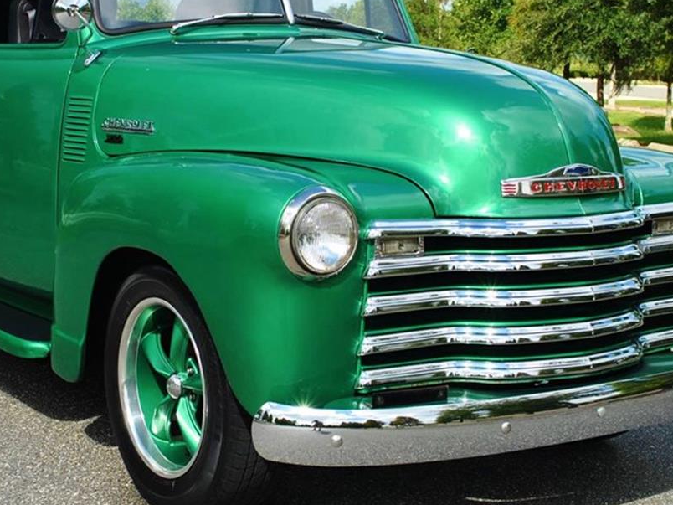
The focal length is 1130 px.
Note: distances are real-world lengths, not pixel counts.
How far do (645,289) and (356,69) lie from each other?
1206mm

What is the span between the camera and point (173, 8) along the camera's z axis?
4.58 meters

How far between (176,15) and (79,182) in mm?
947

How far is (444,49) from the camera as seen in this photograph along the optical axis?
15.0ft

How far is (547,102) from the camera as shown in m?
3.74

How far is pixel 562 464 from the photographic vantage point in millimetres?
4413

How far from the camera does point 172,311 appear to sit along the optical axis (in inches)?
145

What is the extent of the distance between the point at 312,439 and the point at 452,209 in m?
0.83

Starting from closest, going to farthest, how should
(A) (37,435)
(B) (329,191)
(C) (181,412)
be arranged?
1. (B) (329,191)
2. (C) (181,412)
3. (A) (37,435)

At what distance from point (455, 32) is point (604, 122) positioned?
109 feet

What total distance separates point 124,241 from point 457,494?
146 centimetres

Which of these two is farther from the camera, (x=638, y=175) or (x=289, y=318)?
(x=638, y=175)

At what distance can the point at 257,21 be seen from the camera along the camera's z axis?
4.55m

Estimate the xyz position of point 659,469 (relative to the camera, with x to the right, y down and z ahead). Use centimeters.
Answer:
(122, 82, 439)

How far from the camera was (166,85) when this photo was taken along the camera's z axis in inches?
159

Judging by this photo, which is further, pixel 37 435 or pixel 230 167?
pixel 37 435

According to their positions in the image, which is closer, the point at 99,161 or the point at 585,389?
the point at 585,389

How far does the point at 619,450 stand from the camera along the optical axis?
181 inches

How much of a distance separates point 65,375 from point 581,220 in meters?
1.93

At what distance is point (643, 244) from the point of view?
12.3 feet

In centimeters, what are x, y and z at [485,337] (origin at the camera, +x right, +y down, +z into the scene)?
(43, 25, 336)

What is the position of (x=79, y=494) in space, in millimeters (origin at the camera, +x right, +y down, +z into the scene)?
(-892, 838, 3917)

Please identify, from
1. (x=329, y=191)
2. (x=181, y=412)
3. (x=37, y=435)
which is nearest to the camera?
(x=329, y=191)
